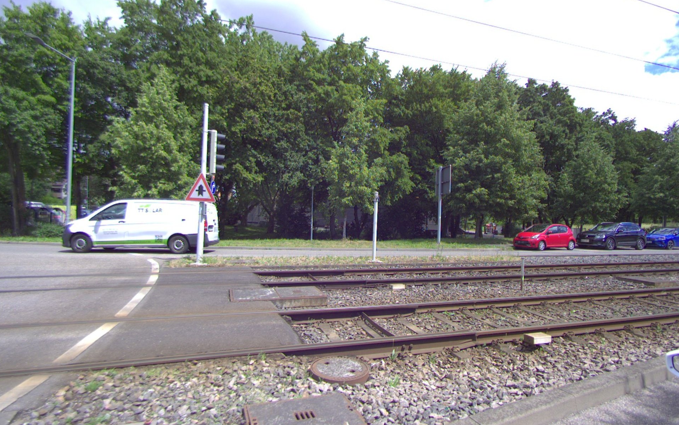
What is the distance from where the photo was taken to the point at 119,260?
898cm

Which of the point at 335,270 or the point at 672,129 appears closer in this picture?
the point at 335,270

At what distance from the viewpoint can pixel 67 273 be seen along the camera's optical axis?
6981 millimetres

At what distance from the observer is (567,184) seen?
83.3 ft

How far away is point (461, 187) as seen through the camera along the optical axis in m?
21.6

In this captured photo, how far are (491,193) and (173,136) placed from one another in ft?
59.7

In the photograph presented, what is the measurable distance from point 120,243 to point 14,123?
12.8 meters

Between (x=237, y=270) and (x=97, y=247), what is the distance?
7.23 meters

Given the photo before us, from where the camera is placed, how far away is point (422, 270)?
9969 millimetres

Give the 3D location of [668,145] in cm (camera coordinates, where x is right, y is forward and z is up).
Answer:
(2739, 2894, 539)

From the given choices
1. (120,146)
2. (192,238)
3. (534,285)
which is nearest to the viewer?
(534,285)

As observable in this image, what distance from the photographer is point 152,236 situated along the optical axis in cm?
1223

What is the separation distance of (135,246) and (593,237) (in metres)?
24.2

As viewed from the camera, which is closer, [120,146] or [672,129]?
[120,146]

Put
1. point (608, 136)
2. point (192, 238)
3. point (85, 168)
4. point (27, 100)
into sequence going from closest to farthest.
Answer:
point (192, 238) < point (27, 100) < point (85, 168) < point (608, 136)

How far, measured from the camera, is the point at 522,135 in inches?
800

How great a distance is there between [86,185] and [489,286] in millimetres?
79417

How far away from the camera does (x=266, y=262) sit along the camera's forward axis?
9.49m

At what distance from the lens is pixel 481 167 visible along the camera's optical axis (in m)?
21.1

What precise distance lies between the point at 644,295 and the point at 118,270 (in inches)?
450

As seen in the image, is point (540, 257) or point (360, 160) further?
point (360, 160)

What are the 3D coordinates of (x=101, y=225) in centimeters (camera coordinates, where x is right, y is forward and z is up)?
(-814, 1205, -43)

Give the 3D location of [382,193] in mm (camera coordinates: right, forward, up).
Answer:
(3182, 25827, 1332)
